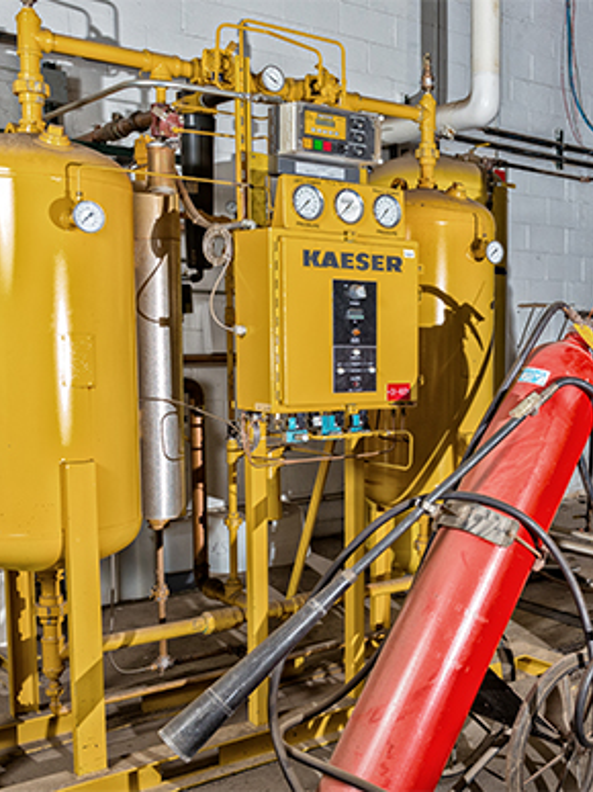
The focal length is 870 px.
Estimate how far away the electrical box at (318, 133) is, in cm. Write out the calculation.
Opposite edges: (271, 126), (378, 139)
Real size ≈ 32.1 cm
Apparent size = √((378 - 271)² + (139 - 126)²) = 108 px
Depth = focal length · real size / apparent size = 870 · 32.1 / 108 = 258.6 cm
